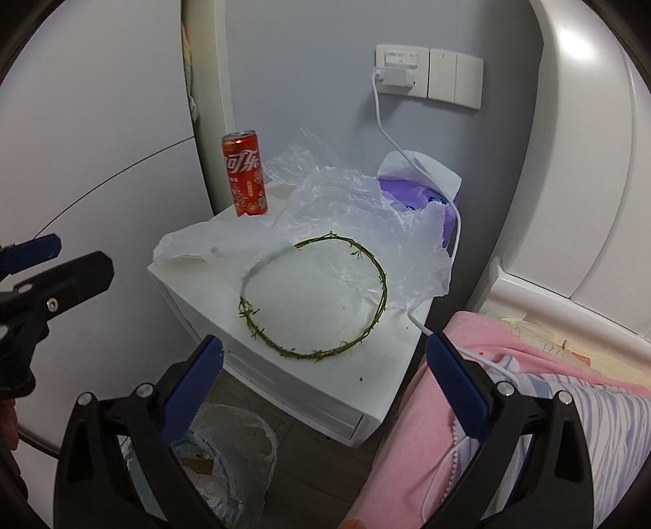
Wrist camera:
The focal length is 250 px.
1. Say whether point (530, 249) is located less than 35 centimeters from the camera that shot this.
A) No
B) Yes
B) Yes
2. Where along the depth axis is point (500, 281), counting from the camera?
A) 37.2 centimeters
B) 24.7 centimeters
B) 24.7 centimeters
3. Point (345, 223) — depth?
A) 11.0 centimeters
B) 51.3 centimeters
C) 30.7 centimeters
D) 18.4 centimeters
C) 30.7 centimeters
